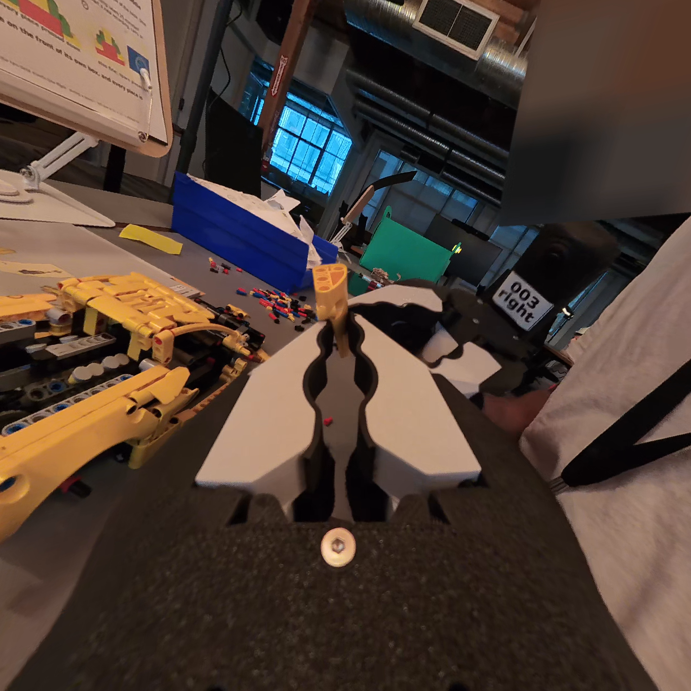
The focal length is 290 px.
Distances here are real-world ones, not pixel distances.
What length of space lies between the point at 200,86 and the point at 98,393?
0.799 meters

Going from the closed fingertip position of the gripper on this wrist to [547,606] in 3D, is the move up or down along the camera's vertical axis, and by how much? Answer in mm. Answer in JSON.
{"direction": "down", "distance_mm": 53}

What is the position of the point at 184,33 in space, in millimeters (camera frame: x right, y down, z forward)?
(-2041, -3961, 3682)

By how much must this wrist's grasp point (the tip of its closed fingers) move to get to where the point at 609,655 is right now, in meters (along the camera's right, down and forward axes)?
(0.037, 0.058, -0.112)

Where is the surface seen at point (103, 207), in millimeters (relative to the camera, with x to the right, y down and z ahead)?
(-409, -233, 491)

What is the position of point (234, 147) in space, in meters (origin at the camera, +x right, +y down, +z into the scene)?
(-0.505, -0.902, 1.322)

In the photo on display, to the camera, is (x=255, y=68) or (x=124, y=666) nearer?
(x=124, y=666)

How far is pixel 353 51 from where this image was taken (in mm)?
4469

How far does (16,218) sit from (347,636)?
0.500 metres

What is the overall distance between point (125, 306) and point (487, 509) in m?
0.203

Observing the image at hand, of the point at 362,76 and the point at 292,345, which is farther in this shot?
the point at 362,76

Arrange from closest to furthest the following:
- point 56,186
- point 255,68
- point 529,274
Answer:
point 529,274, point 56,186, point 255,68

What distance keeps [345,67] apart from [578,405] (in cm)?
629.1

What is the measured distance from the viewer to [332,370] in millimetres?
373

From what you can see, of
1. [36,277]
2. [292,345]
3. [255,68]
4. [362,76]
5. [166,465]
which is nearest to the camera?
[166,465]

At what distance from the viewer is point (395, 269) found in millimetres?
1440

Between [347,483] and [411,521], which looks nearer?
[411,521]

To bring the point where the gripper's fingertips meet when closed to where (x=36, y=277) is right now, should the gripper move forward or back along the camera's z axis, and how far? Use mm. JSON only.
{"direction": "forward", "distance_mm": 100}

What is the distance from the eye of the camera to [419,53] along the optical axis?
292.5 centimetres

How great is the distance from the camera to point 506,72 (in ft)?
8.841

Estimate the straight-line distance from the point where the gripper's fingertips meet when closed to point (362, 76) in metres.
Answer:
6.067

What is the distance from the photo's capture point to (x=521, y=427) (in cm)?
33.9

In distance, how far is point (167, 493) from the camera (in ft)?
0.201

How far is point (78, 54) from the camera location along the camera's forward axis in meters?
0.316

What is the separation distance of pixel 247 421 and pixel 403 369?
0.169 ft

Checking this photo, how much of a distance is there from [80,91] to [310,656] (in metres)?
0.517

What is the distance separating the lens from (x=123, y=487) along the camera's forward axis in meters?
0.154
